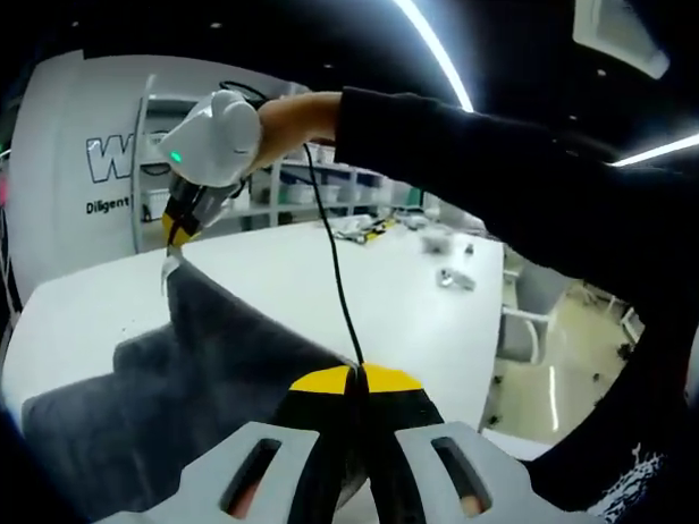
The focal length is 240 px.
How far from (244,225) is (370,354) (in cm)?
292.4

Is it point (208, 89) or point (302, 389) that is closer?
point (302, 389)

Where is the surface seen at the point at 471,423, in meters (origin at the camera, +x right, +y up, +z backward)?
(0.164, -0.220, -0.240)

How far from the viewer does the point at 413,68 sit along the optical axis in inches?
98.60

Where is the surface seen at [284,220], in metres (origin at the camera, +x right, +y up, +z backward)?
(-0.875, 0.553, -3.117)

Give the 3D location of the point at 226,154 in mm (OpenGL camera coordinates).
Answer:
(-90, 77, -146)

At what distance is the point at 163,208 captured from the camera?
1.743 m

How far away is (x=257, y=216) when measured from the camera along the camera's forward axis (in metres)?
2.993

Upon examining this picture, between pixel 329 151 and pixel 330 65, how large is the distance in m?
1.316

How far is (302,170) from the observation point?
142.46 inches

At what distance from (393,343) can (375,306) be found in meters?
0.140

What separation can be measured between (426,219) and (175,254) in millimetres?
1601

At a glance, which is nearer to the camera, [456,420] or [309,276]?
[456,420]

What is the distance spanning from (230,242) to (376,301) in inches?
29.13

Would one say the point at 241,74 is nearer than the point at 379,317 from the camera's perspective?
No

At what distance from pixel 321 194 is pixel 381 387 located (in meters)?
3.533

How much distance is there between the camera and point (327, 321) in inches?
18.99

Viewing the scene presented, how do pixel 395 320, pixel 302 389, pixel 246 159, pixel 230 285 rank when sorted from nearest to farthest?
pixel 302 389 < pixel 246 159 < pixel 395 320 < pixel 230 285

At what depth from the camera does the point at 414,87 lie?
3.112 metres

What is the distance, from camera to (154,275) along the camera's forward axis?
58.0cm

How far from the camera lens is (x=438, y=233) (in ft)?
3.507

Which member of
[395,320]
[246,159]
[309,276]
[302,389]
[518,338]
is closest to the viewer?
[302,389]

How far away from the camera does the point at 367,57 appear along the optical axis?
2.298m
